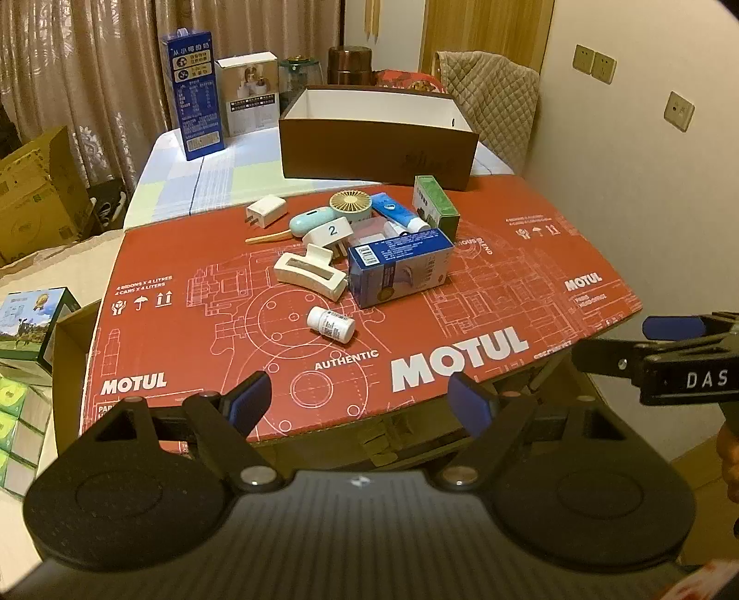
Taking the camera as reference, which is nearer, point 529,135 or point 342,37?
point 529,135

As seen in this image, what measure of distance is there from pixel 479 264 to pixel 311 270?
0.235 meters

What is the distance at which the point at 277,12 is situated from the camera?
1.152 metres

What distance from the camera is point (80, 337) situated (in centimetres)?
57.2

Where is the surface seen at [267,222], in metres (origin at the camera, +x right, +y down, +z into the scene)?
(-0.140, -0.108, 0.502)

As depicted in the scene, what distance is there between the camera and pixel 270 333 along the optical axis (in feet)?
1.226

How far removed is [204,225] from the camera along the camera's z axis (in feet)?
1.661

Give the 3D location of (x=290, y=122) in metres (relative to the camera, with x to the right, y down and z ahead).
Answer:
(-0.116, -0.285, 0.514)

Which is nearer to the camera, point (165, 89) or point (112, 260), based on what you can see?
point (112, 260)

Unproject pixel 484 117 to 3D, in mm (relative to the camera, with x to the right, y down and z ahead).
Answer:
(400, -569, 960)

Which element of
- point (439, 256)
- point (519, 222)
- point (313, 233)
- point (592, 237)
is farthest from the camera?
point (592, 237)

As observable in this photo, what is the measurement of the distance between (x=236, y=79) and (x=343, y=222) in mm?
503

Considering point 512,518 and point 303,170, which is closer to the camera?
point 512,518

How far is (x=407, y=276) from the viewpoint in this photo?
392 millimetres

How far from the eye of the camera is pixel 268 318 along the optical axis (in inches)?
15.28

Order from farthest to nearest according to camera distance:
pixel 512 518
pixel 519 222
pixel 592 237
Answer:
1. pixel 592 237
2. pixel 519 222
3. pixel 512 518

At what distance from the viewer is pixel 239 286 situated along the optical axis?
419 mm

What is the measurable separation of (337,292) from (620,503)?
371 mm

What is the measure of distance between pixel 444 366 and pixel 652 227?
2.932 ft

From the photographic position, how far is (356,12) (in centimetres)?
111.4

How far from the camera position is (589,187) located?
92.8 cm

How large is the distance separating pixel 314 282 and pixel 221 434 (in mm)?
331

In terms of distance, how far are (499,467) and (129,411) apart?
0.097 meters
